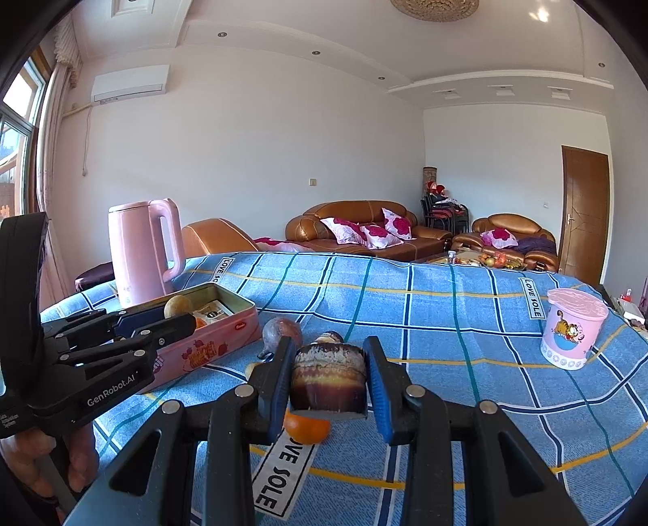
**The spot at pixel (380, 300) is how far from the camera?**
15.6 in

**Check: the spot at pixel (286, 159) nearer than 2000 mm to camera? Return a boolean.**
False

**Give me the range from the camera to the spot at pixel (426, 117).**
144.9 in

